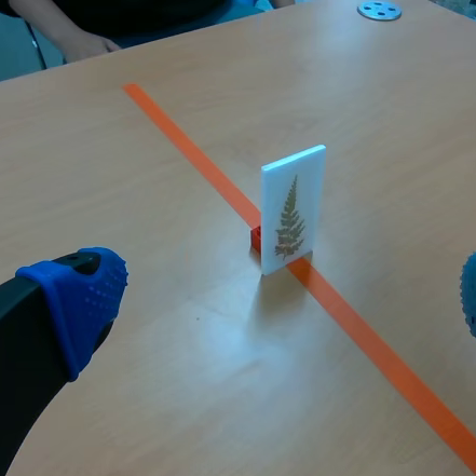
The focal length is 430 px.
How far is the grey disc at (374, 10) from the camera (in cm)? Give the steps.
Physical size ≈ 7.8 cm
Edges: (357, 10), (400, 10)
Size in pixels = 400 − 357 = 43 px
Depth = focal length × physical size / size in pixels = 430 × 7.8 / 43 = 78.0 cm
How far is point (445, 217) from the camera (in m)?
0.428
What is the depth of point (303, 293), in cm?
36.3
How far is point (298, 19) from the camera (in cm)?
70.7
